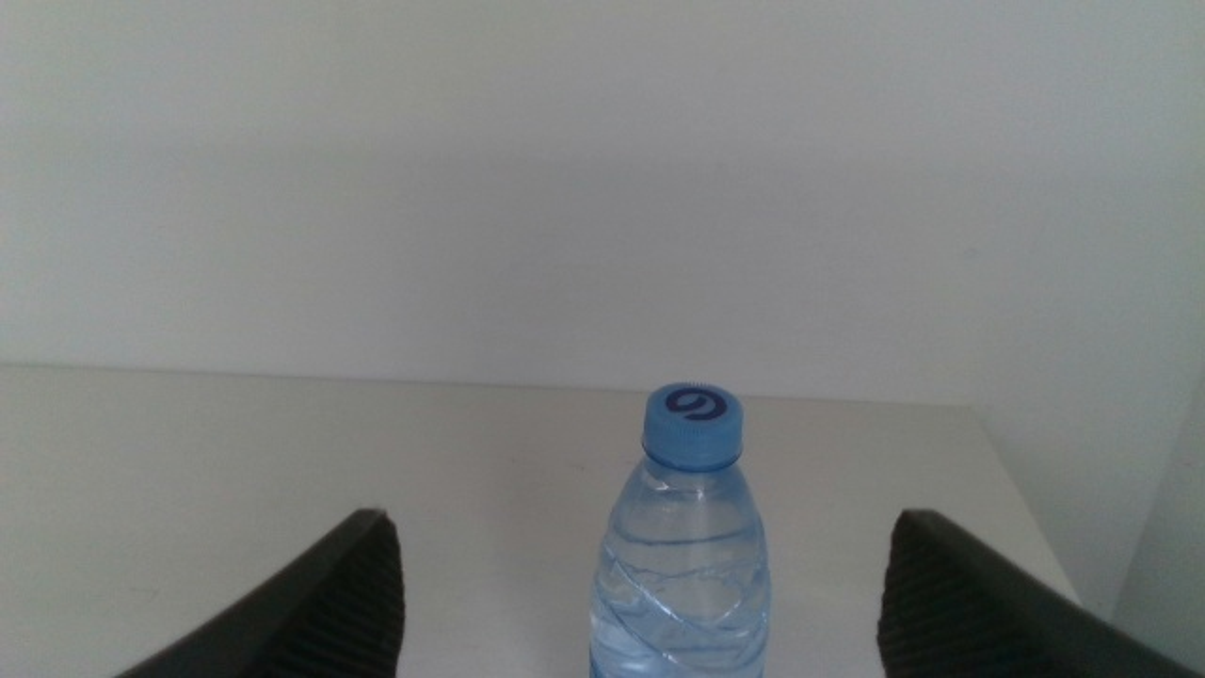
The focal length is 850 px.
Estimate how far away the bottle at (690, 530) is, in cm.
27.8
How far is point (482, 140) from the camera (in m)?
0.52
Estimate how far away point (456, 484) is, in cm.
49.3
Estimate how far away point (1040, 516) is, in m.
0.62
